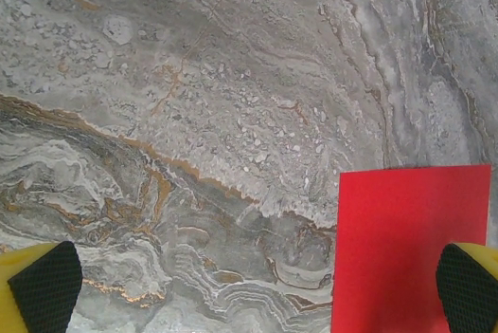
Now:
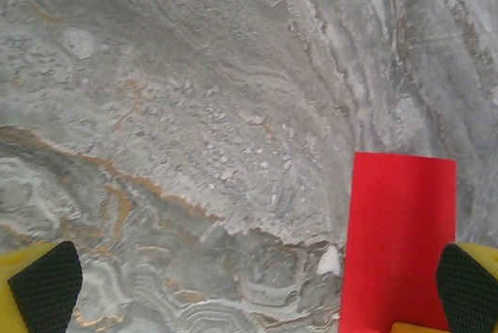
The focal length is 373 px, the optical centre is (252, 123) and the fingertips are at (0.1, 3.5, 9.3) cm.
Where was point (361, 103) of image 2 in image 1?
[392, 87]
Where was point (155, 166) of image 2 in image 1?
[192, 149]
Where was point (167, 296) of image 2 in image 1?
[205, 275]
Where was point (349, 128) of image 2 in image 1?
[381, 112]
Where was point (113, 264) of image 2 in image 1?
[154, 243]
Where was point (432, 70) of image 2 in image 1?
[465, 53]
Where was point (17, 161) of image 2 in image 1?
[64, 143]
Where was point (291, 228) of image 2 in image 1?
[324, 211]
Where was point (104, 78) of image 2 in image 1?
[142, 63]
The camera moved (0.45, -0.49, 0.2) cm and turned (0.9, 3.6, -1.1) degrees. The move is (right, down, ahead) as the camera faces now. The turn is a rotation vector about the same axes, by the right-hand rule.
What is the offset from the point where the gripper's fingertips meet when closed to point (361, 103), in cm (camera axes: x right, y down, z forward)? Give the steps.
In image 1: (392, 87)
Lens distortion: small
Corrected for the turn = (392, 87) rotated by (-0.9, -3.6, 1.1) degrees = (366, 96)
Parallax in y = 96 − 103 = -7 px, too small to triangulate
Depth ≈ 23.4 cm
Right of the camera = (x − centre x) × depth ÷ focal length = (361 − 252) × 23.4 ÷ 373 = 6.8 cm
Down from the camera = (y − centre y) × depth ÷ focal length = (103 − 123) × 23.4 ÷ 373 = -1.3 cm
From the fingertips = (right, down, depth) − fingertips = (6.8, -1.3, 23.4) − (0.1, 3.5, 9.3) = (6.7, -4.8, 14.1) cm
If I closed now, would that point be between the fingertips? no
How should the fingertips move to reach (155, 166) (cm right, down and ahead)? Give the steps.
In image 1: (192, 149)
Lens distortion: small
Corrected for the turn = (192, 149) rotated by (-0.9, -3.6, 1.1) degrees = (167, 154)
Parallax in x = 167 − 155 = 12 px
Pixels from centre = 167 − 252 = -85 px
Depth = (focal length × move right − pixels from centre × move ahead) ÷ parallax = (373 × 0.45 − (-85) × 0.2) ÷ 12 = (167.85 − (-17)) ÷ 12 = 184.85 ÷ 12 = 15.4 cm
Right of the camera = (x − centre x) × depth ÷ focal length = (155 − 252) × 15.4 ÷ 373 = -4.0 cm
Down from the camera = (y − centre y) × depth ÷ focal length = (166 − 123) × 15.4 ÷ 373 = 1.8 cm
From the fingertips = (right, down, depth) − fingertips = (-4.0, 1.8, 15.4) − (0.1, 3.5, 9.3) = (-4.1, -1.7, 6.1) cm
If I closed now, would that point be between the fingertips? no
